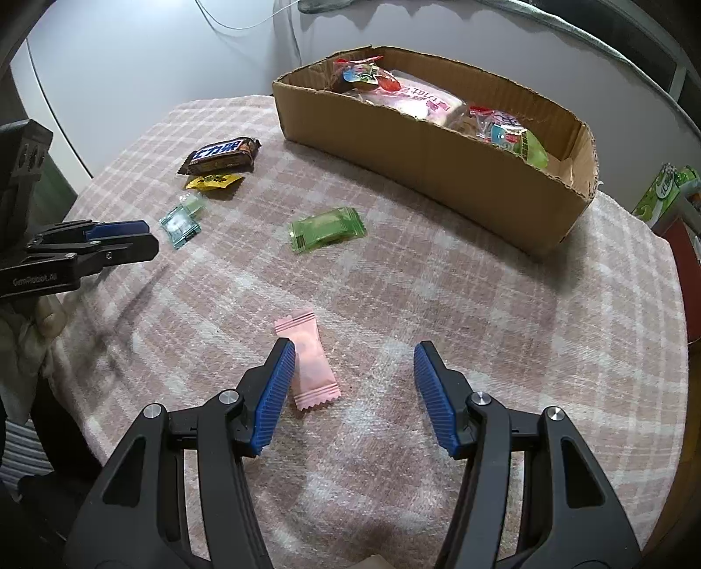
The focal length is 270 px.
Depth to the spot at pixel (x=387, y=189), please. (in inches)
7.5 inches.
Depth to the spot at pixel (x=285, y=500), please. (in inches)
3.6 inches.
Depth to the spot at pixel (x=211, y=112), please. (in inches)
11.8 inches.
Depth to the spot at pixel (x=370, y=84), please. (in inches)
6.9 inches.
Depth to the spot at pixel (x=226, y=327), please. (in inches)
5.5 inches.
